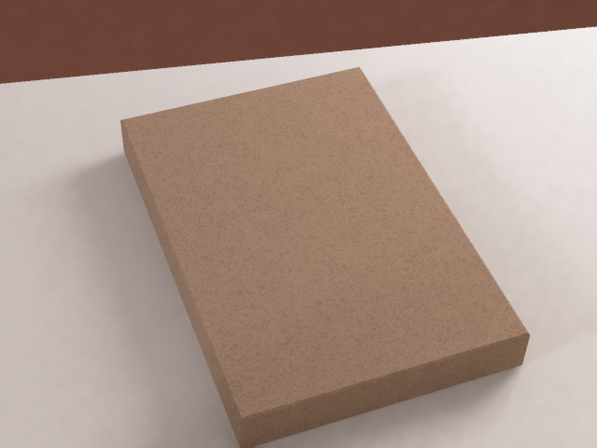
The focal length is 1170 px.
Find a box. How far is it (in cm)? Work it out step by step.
Location: (315, 256)
Endpoints: (181, 297), (440, 195)
Span in the image = √((440 - 181)² + (297 - 195)²) = 278 px
True span ≈ 11.4 cm
Depth = focal length × true span / span in the image = 1170 × 11.4 / 278 = 48.0 cm
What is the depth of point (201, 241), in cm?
46.1
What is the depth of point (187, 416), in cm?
42.9
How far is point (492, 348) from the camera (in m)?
0.431
